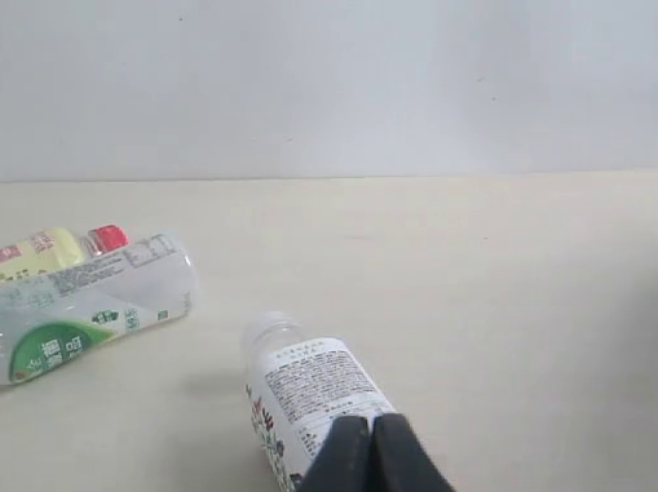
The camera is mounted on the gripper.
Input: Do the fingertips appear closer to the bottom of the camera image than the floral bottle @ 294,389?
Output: yep
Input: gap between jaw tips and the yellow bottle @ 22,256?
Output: about 41.5 cm
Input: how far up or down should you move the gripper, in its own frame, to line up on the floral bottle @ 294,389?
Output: down 8.5 cm
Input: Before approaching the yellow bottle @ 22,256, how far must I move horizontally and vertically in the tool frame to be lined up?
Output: left 23.8 cm / down 6.6 cm
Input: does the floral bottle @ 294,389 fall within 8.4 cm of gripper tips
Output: nope
